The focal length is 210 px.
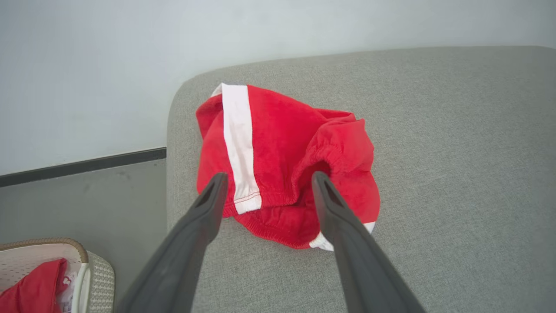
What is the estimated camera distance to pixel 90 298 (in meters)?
0.36

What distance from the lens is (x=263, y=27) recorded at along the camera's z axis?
15.60 inches

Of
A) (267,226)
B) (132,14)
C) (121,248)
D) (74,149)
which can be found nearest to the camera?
(267,226)

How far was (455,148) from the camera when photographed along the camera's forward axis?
0.27 metres

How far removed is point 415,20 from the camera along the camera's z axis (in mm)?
415

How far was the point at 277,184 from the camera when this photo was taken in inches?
6.87

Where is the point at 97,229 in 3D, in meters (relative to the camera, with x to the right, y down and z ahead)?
(-0.471, 0.149, 0.535)

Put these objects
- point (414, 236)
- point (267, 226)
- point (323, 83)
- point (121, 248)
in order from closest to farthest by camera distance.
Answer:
point (267, 226), point (414, 236), point (323, 83), point (121, 248)

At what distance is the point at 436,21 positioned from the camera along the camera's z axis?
422 mm

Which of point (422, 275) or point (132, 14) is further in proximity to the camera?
point (132, 14)

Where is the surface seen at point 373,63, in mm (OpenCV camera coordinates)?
(147, -170, 329)

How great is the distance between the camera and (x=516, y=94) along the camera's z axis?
13.03 inches

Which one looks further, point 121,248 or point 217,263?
point 121,248

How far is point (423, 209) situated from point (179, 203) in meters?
0.27

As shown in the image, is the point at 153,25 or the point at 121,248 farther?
the point at 121,248

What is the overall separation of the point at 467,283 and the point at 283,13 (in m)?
0.47

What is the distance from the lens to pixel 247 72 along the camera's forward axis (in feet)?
1.03

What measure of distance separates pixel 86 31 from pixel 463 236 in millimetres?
628

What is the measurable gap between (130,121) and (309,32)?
1.611ft

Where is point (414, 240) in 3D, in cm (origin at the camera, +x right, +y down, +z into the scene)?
(13.7, 6.9, 21.3)

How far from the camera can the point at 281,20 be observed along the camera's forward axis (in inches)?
15.33

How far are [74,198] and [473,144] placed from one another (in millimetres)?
880

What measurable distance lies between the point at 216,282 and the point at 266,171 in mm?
117
